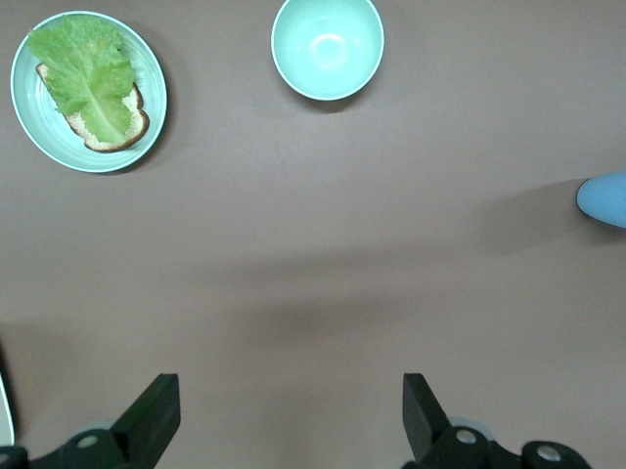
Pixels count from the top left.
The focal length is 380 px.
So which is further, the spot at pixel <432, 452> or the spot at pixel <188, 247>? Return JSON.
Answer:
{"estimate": "spot at pixel <188, 247>"}
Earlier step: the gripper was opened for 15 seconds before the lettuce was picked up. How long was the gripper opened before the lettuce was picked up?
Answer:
15 seconds
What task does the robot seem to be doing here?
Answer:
It seems to be putting together a sandwich on a plate.
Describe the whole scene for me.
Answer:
A plain grey-brown surface is seen from above, with a slice of bread topped by a green lettuce leaf on a pale turquoise plate at the upper left. A pale turquoise bowl sits at the top, and a smooth, rounded blue object pokes in from the right edge. Two black gripper fingers reach in from the bottom, and part of another pale item shows at the lower left edge.
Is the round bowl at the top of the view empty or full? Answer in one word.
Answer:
Empty
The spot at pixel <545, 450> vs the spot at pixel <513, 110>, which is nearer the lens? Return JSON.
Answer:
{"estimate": "spot at pixel <545, 450>"}
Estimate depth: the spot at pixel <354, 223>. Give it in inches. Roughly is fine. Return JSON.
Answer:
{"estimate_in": 21}
